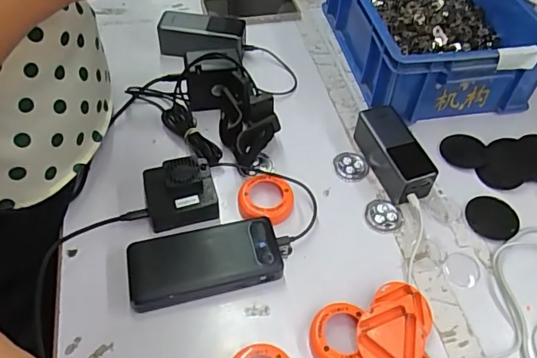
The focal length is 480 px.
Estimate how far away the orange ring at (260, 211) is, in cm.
59.0
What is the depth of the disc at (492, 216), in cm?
61.6
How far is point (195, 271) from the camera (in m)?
0.509
